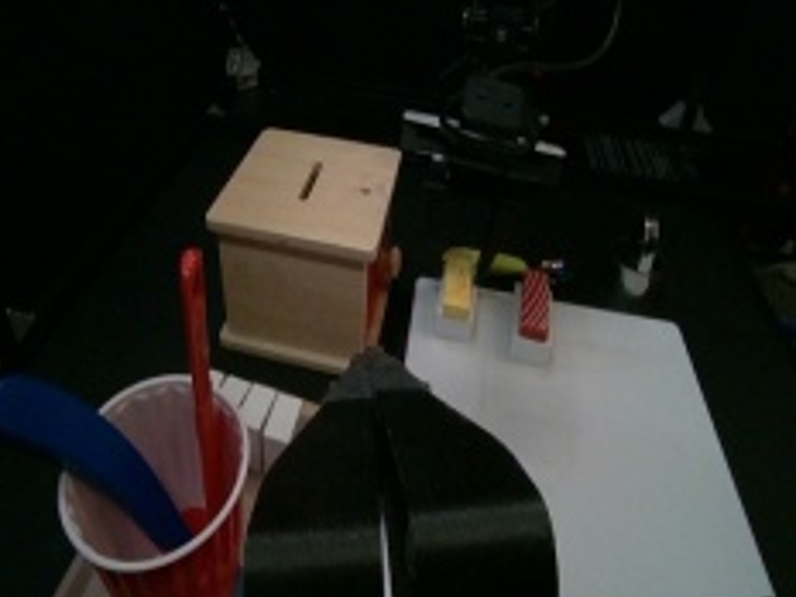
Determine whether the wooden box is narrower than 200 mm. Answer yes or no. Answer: Yes
